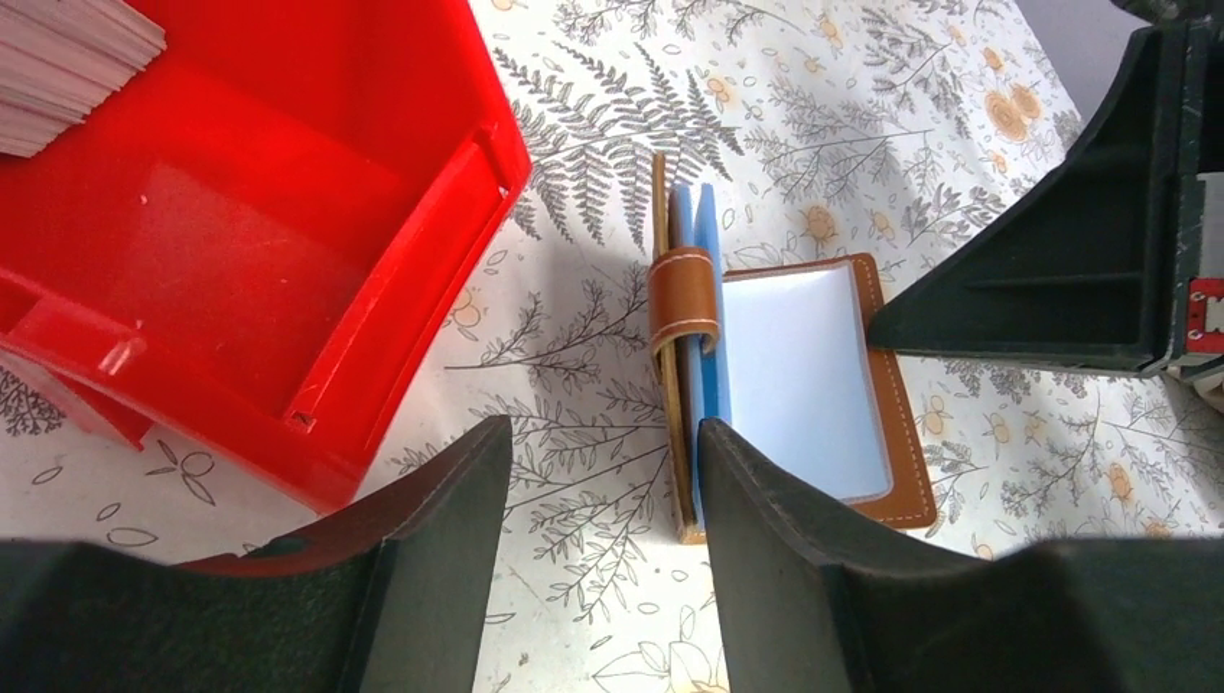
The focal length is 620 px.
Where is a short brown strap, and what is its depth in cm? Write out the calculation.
Position in the image: (682, 270)
Endpoints: (650, 301), (715, 298)
Size in pixels = √((715 − 650)² + (301 − 298)²) = 65 px
Actual size ≈ 1.7 cm
Distance from the camera = focal length × actual size / size in pixels = 620 × 1.7 / 65 = 16.2 cm
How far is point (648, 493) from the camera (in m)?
0.210
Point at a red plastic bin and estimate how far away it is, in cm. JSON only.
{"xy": [248, 227], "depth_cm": 18.2}
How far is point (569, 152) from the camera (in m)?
0.246
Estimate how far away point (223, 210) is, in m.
0.180
